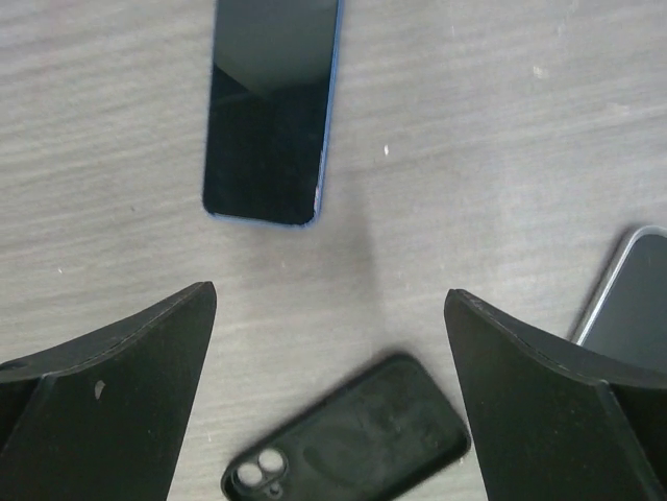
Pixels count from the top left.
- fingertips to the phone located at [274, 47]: 157 millimetres.
